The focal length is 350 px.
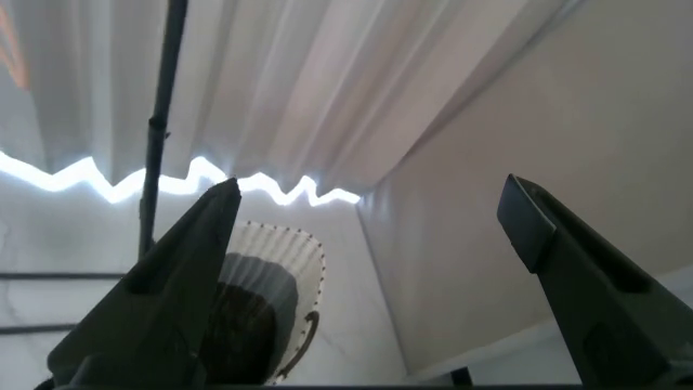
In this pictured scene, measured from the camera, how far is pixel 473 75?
3.913 ft

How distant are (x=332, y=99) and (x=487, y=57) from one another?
0.526 meters

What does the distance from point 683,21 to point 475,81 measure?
52.7 centimetres

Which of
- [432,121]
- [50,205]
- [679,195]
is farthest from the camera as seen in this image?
[432,121]

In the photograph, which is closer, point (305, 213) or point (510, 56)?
point (510, 56)

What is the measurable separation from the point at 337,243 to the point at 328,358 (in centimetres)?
45.5

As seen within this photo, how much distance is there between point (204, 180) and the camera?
1326 mm

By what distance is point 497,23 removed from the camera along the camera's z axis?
1.034m

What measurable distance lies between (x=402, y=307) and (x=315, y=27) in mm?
1005

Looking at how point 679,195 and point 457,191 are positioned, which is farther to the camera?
point 457,191

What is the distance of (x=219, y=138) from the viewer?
4.154 ft

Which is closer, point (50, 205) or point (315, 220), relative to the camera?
point (50, 205)

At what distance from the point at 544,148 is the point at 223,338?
1067 mm

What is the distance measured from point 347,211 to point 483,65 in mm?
791

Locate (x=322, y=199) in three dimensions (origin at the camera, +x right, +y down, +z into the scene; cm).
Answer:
(-8.8, 2.2, 154.2)

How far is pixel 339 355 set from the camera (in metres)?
1.181

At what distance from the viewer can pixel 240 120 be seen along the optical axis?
121.6cm

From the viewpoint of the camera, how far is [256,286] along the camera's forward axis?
1.006 metres

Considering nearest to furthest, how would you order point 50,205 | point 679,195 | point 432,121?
point 679,195 → point 50,205 → point 432,121

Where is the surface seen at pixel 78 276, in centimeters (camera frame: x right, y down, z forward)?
(-73.4, 22.9, 97.0)

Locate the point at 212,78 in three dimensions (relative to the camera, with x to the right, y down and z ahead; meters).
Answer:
(-0.386, -0.347, 1.048)

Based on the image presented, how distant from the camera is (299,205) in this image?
1469 millimetres

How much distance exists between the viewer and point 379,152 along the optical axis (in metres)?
1.432
